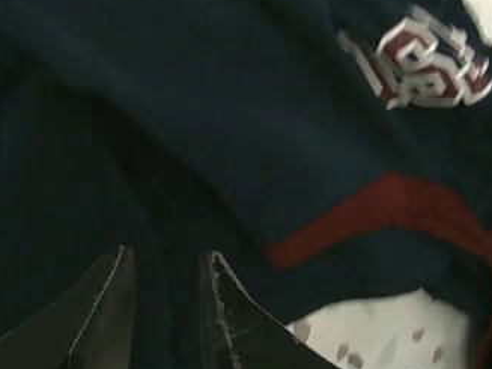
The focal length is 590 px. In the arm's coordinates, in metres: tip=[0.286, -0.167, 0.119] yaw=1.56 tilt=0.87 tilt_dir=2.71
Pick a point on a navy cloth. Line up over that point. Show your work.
Navy cloth: pixel (152, 86)
Spot straight below the gripper: (65, 207)
Gap right in the image ≈ 0.029 m
Gap up in the image ≈ 0.048 m
Image right, in the arm's axes = (cos(yaw), sin(yaw)) = (cos(1.56), sin(1.56)) = (0.011, 1.000)
Image up, in the arm's axes = (-sin(yaw), cos(yaw)) = (-1.000, 0.011)
Move = gap right · image right + gap up · image up = 0.029 · (0.011, 1.000) + 0.048 · (-1.000, 0.011) = (-0.048, 0.030) m
New position = tip + move = (0.286, -0.167) + (-0.048, 0.030) = (0.238, -0.137) m
Length of the move = √((-0.048)² + 0.030²) = 0.057 m
Lined up before moving (within 0.02 m)? 0.057 ≥ 0.02, so no
